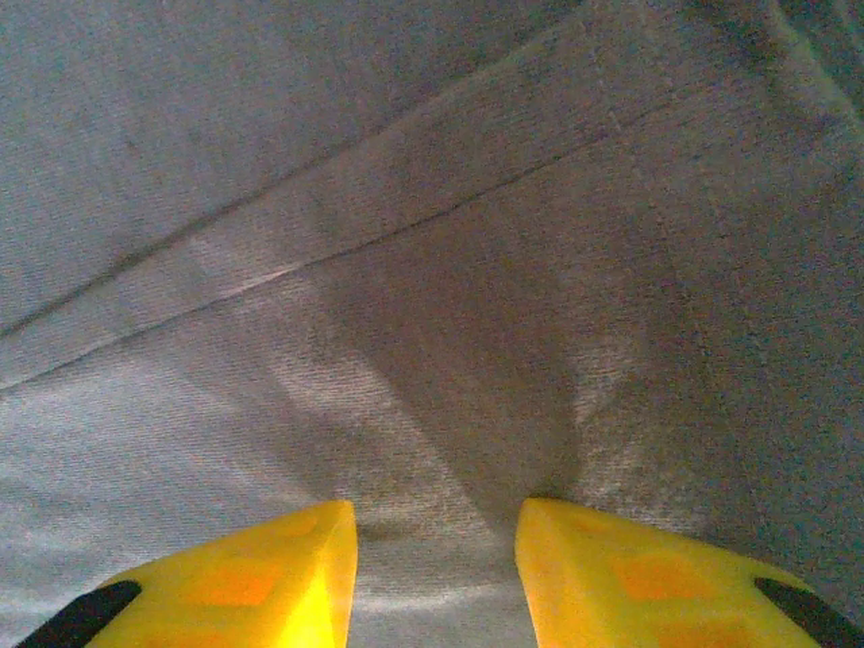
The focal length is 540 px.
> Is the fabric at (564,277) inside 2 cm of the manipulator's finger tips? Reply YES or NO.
NO
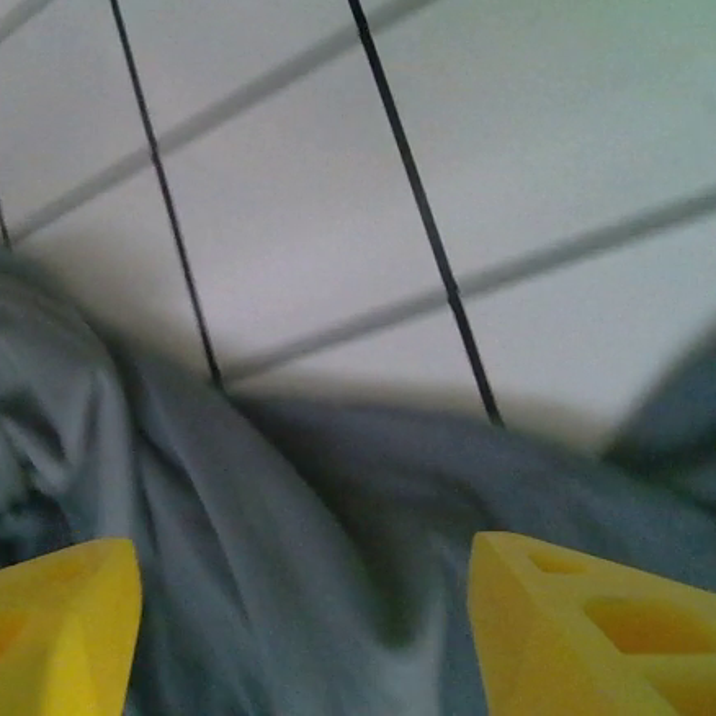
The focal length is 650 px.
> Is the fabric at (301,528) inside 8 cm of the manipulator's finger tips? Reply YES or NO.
NO
